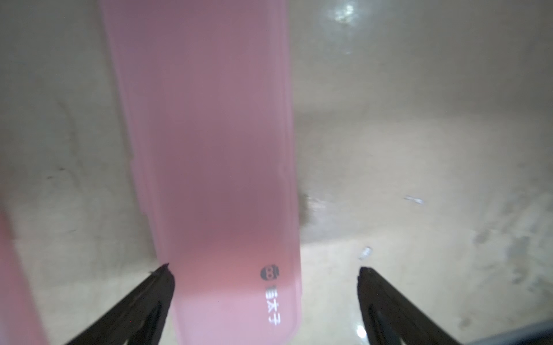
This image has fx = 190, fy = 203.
How far in front of the tool tip does the pink case at (200, 54) sit along the approach axis, ignoring sideways offset? Give it in inches. No need to be exact. Say it as you would aloud.

Two inches

Am I supposed to move up or down in my camera frame to point at the pink case at (200, 54)?

Up

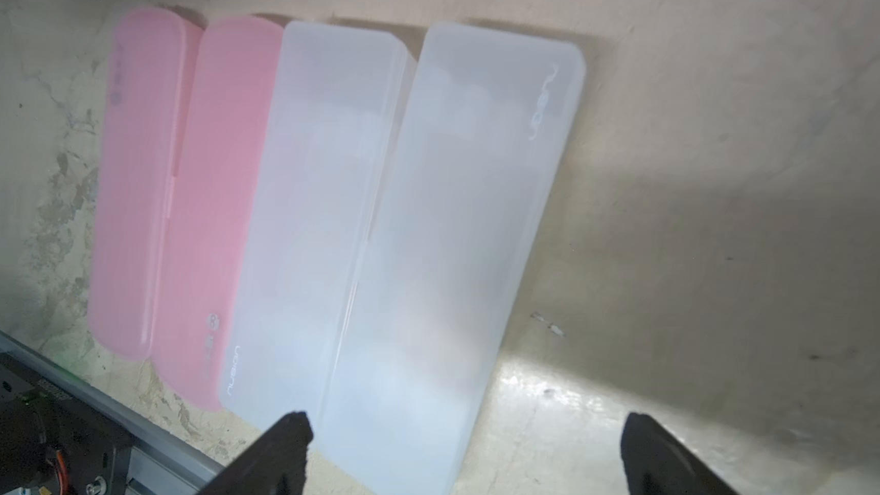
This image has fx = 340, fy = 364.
How far in front of the tool tip does the back pink case at (156, 42) sit along the approach axis, ignoring sideways offset? Give it in inches. No need to be exact. Say it as you would aloud.

Seven inches

Am I supposed to move up or down in my camera frame to point at the back pink case at (156, 42)?

Up

